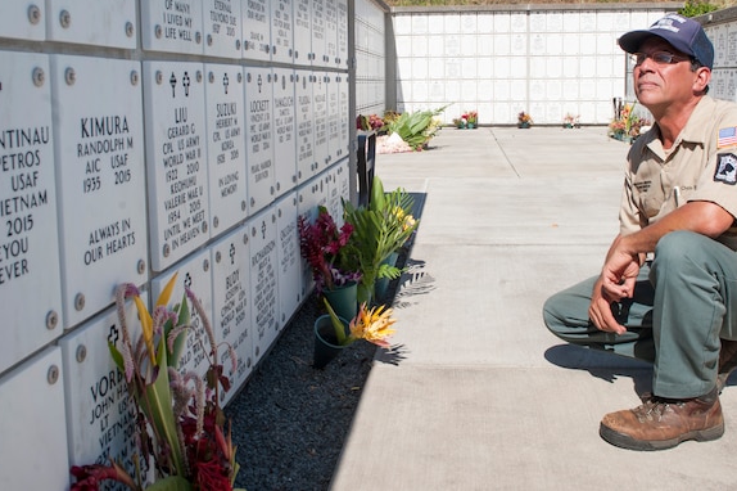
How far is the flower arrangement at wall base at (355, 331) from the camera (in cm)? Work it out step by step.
Edge pixels: (313, 332), (394, 332)
Actual size ≈ 33.2 cm
Size in the image = 394 - 313 = 81 px
Focal length ≈ 810 px
Distance = focal length × actual size / size in the image = 810 × 33.2 / 81 = 332.0 cm
